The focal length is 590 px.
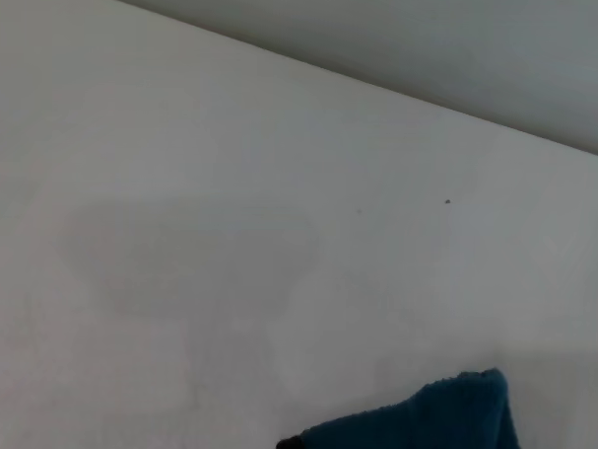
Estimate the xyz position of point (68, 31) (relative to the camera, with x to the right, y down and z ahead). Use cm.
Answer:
(-14.2, -11.9, 37.5)

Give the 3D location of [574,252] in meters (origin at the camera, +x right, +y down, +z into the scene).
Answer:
(0.148, 0.015, 0.321)

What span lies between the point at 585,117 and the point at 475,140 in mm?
69

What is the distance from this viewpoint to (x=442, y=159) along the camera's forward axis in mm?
350

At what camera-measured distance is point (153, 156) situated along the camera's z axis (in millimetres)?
332

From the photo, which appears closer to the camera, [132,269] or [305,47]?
[132,269]

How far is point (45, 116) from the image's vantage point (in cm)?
33.9

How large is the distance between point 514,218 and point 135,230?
20.4 centimetres

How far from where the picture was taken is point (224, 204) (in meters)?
0.322

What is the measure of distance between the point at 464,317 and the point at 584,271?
72mm

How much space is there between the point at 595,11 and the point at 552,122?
8.5cm

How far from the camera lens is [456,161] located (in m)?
0.350

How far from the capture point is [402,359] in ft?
0.936

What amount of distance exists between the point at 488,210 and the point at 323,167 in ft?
0.313

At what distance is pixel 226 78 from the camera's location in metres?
0.365

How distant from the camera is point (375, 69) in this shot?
1.298 feet

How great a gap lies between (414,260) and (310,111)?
0.366 ft

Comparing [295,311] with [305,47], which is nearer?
[295,311]

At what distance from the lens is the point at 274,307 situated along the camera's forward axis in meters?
0.293

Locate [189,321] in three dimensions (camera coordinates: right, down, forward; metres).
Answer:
(-0.051, 0.046, 0.283)
